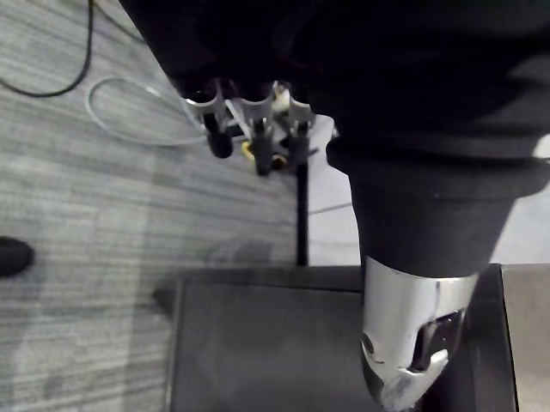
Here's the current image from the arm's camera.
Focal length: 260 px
[INFO] estimated depth of pixel (146, 342): 53.3 centimetres
[INFO] camera-to-pixel (79, 24) distance: 55.1 centimetres
[INFO] distance camera to pixel (101, 356): 48.1 centimetres
[INFO] measured depth of pixel (107, 256): 51.4 centimetres
[INFO] pixel (524, 201) z distance from camera: 44.9 centimetres
[INFO] camera range to pixel (271, 233): 77.8 centimetres
